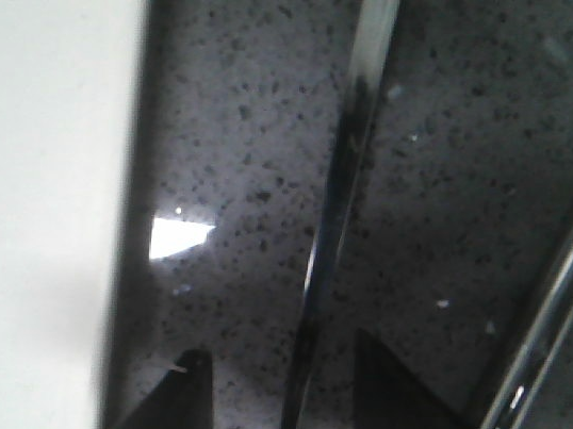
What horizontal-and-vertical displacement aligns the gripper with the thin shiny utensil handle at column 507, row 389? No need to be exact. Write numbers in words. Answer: right by six centimetres / down by one centimetre
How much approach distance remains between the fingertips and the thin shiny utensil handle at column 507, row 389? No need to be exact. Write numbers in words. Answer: two centimetres
